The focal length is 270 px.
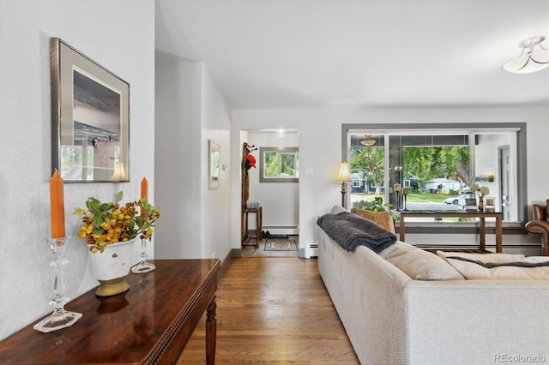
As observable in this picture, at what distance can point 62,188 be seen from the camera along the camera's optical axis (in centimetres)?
77

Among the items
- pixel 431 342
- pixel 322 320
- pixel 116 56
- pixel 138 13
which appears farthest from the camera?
pixel 322 320

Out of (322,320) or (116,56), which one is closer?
(116,56)

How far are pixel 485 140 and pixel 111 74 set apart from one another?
5.66 m

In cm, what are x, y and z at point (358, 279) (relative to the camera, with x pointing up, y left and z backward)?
(-61, -52, -167)

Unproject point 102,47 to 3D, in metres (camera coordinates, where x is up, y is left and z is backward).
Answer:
(0.60, 0.76, -1.18)

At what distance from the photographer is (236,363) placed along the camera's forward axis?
1.78 m

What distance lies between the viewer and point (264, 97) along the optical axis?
12.9 ft

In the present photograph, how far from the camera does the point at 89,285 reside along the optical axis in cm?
108

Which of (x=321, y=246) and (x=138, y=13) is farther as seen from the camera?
(x=321, y=246)

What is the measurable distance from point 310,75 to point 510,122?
12.5ft

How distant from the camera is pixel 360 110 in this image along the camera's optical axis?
4590mm

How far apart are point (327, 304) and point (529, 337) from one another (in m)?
1.76

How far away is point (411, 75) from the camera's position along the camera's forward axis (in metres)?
3.16

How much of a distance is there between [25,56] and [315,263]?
3857 millimetres

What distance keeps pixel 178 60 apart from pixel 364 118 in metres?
3.14

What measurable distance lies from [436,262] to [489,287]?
204 mm

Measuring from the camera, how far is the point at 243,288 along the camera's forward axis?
3.03 m

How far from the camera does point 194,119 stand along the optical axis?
276cm

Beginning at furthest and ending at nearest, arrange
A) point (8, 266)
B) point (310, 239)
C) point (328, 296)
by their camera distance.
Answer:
1. point (310, 239)
2. point (328, 296)
3. point (8, 266)

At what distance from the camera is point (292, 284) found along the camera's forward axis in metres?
3.16

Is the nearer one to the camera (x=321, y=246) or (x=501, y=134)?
(x=321, y=246)

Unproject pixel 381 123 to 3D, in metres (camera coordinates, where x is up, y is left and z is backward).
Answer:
(1.02, -1.85, -4.61)
